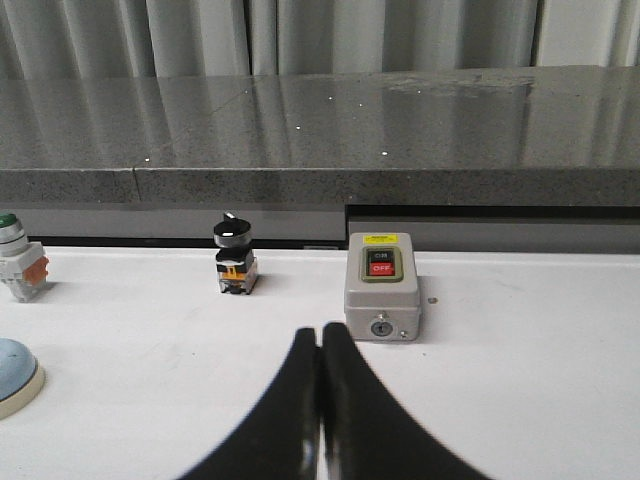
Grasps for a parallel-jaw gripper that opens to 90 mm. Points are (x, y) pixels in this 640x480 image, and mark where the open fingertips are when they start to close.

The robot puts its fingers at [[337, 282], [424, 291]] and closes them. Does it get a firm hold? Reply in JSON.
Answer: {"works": true}

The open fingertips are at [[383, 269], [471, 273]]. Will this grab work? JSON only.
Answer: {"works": false, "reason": "finger_hits_object"}

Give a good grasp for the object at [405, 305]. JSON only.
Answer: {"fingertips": [[334, 287], [426, 288]]}

